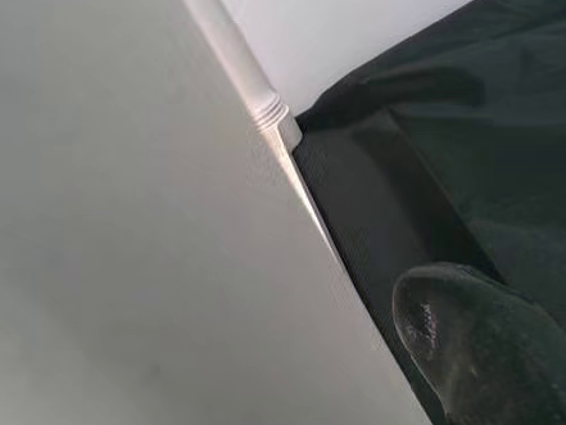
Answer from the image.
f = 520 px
Depth of the spot at (227, 270) from the viewer? Answer in a sentence.
The estimated depth of the spot at (227, 270) from the camera is 62 millimetres.
How far away does the spot at (533, 351) sit from the point where this was shot? Answer in a sentence.
The spot at (533, 351) is at a depth of 65 millimetres.
In this photo, does the spot at (476, 384) lie less than 100 millimetres from the point the shot was taken from? Return a boolean.
True
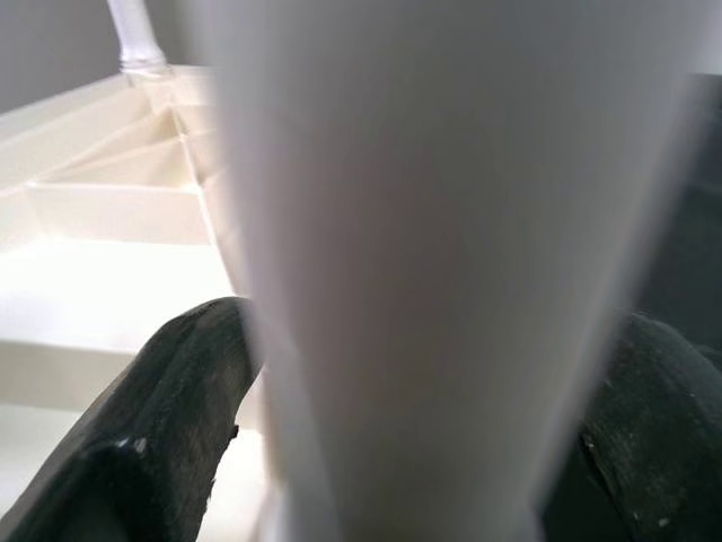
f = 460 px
Depth of the spot at (186, 523) from the viewer? Answer in a sentence.
The estimated depth of the spot at (186, 523) from the camera is 64 millimetres.
How far away does the spot at (345, 496) sit from the point where this was shot? Answer in a sentence.
The spot at (345, 496) is at a depth of 66 millimetres.
In this photo, does the spot at (176, 379) lie less than 200 millimetres from the point the shot was taken from? Return a boolean.
True
